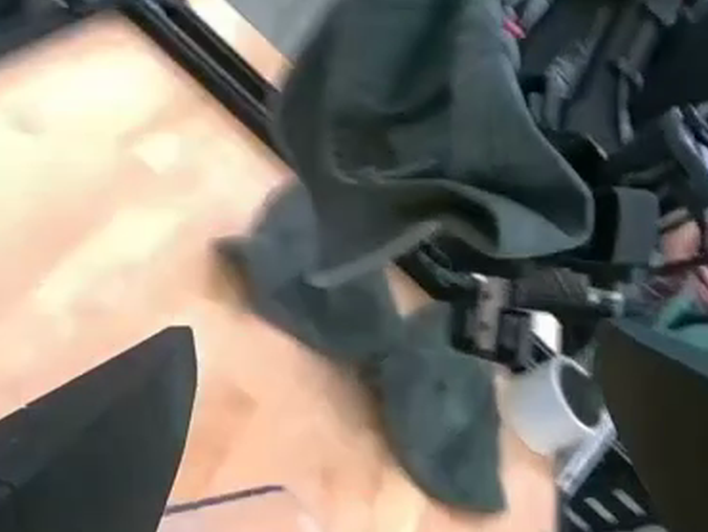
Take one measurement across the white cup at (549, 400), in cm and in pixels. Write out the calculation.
Physical span: about 9.9 cm
Edge pixels: (535, 369), (571, 449)
Span in pixels = sqrt((571 - 535)^2 + (449 - 369)^2) = 88 px
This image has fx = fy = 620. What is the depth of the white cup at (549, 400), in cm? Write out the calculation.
Distance from the camera = focal length * physical span / span in pixels = 620 * 9.9 / 88 = 69.8 cm
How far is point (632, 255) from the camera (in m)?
0.370
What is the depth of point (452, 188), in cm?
34.4
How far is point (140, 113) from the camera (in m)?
0.609
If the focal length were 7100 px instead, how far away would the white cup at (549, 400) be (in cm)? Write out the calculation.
Distance from the camera = focal length * physical span / span in pixels = 7100 * 9.9 / 88 = 798.8 cm
